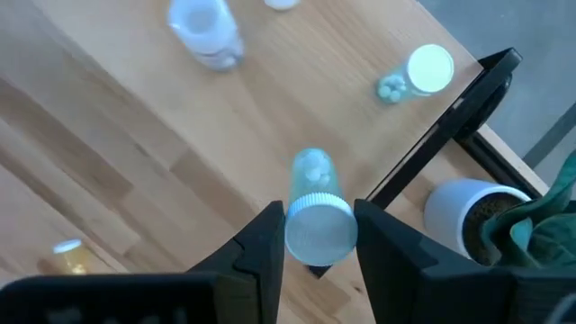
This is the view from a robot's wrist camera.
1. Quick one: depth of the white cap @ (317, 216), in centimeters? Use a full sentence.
In this image, the depth of the white cap @ (317, 216) is roughly 9.5 cm.
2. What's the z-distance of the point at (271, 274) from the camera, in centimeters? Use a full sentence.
The camera is separated from the point at (271, 274) by 7.5 cm.
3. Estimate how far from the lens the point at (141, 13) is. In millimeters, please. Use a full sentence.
The estimated depth of the point at (141, 13) from the camera is 212 mm.
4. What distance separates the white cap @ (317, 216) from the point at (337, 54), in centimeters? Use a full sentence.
The direct distance between the white cap @ (317, 216) and the point at (337, 54) works out to 16.4 cm.
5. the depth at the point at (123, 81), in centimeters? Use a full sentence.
From the viewpoint of this photo, the point at (123, 81) is 21.3 cm away.
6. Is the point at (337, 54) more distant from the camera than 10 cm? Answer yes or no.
yes
